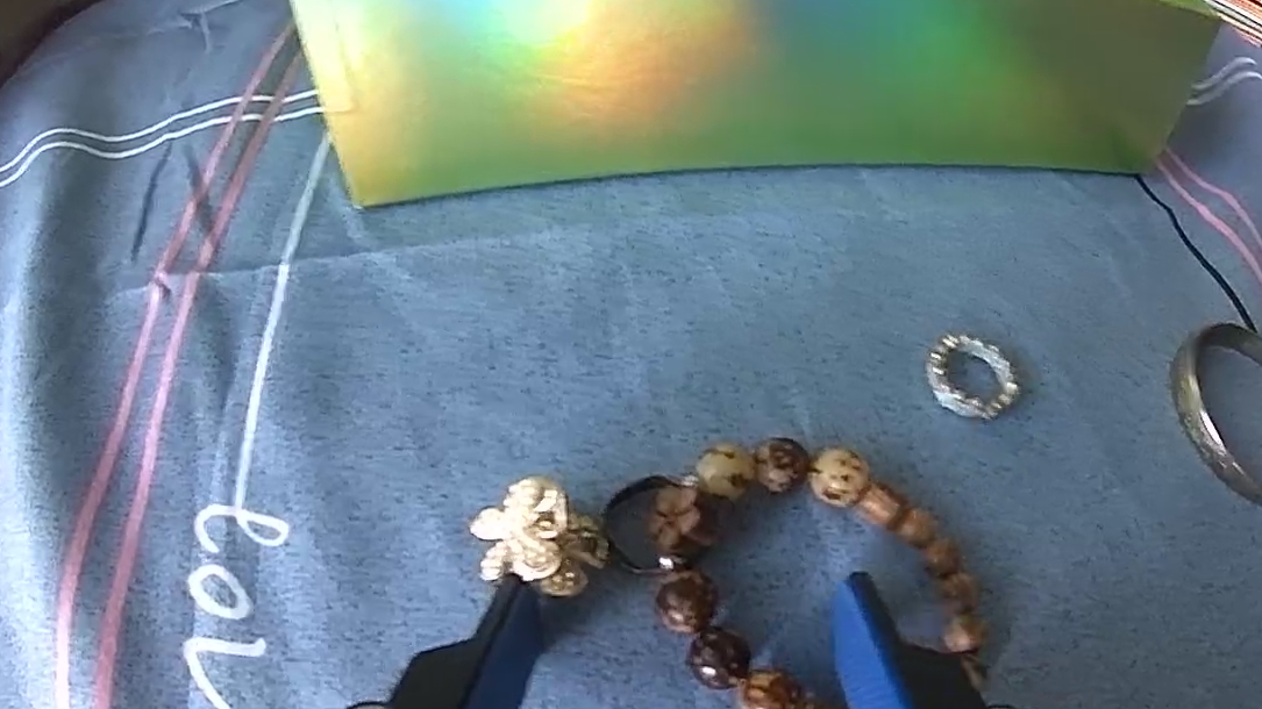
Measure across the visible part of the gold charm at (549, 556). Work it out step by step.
True span ≈ 2.2 cm
Opposite edges: (493, 507), (583, 587)
Apparent span = sqrt((583 - 493)^2 + (587 - 507)^2) = 120 px
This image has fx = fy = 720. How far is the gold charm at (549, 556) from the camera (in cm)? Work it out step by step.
Depth = focal length * true span / apparent span = 720 * 2.2 / 120 = 13.2 cm
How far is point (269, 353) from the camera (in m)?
0.157
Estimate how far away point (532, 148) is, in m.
0.180
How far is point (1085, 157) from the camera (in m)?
0.206
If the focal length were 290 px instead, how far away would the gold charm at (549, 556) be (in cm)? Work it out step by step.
Depth = focal length * true span / apparent span = 290 * 2.2 / 120 = 5.3 cm
